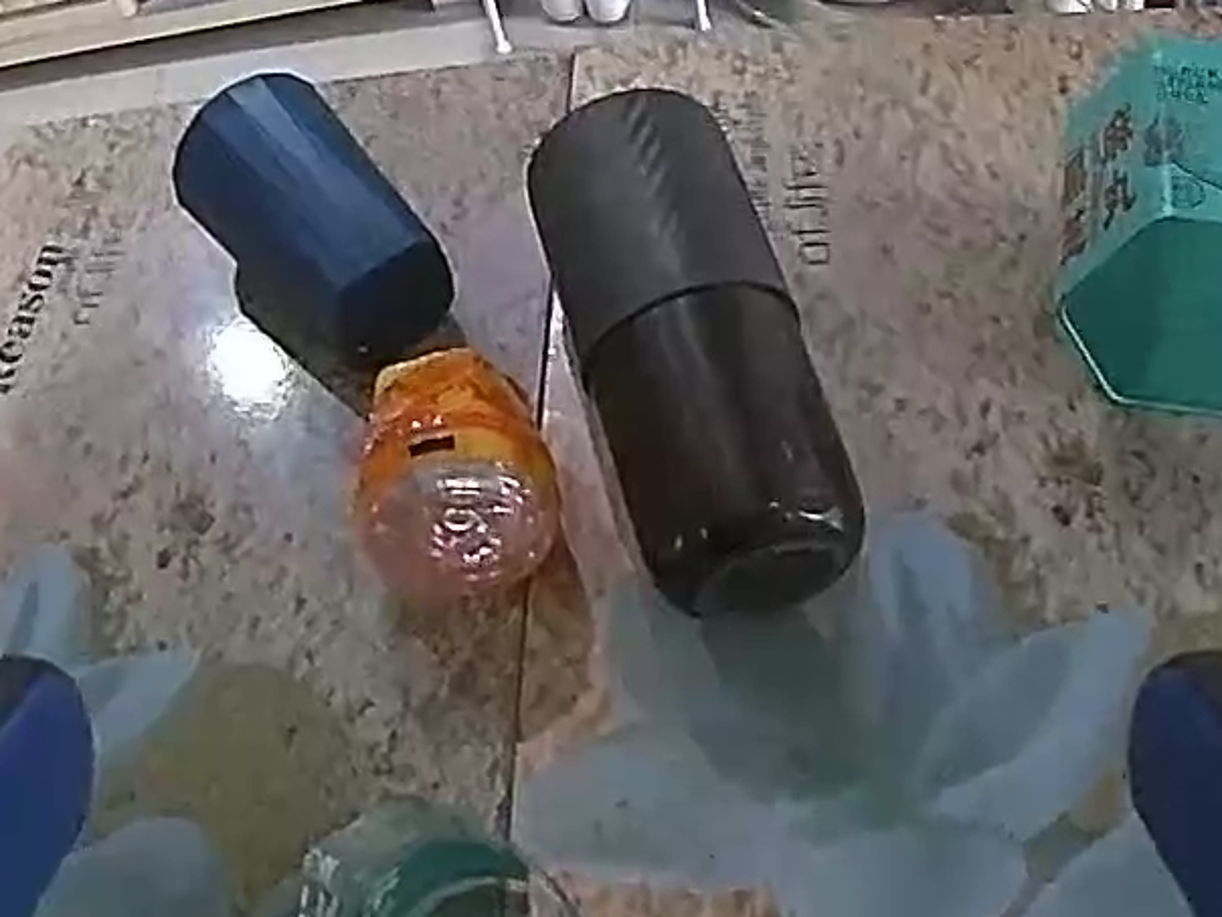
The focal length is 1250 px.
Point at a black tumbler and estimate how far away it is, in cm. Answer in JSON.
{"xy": [711, 413], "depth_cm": 36.2}
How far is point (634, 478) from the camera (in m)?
0.374
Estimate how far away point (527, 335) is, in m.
0.478
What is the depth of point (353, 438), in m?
0.457
